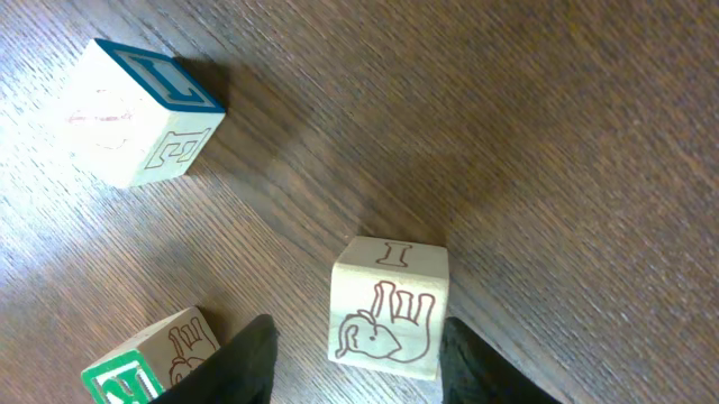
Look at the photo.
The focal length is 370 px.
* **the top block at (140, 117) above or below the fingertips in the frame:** above
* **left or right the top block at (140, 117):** left
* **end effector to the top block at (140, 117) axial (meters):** 0.028
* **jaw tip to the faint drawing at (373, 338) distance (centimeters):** 0.5
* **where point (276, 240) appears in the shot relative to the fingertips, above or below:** above
